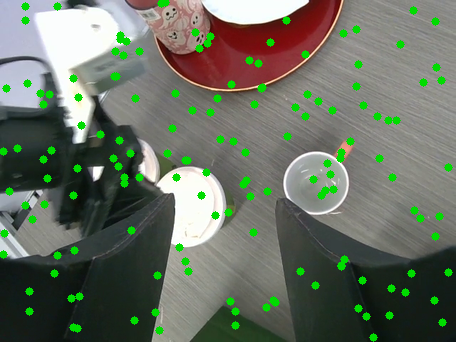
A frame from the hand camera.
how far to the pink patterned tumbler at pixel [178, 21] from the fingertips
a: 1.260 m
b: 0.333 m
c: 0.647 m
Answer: b
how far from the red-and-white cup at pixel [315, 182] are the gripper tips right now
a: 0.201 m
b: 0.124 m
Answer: a
